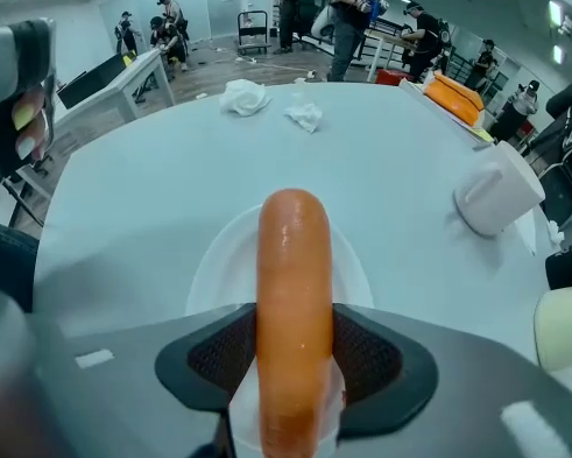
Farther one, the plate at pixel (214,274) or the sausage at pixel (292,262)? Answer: the plate
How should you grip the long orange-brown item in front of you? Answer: Gently, across its narrow width, without squashing it
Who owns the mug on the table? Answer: Can't tell from the photo
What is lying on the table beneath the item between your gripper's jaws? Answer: A white plate
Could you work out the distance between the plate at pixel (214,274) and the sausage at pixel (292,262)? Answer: 6.4 centimetres
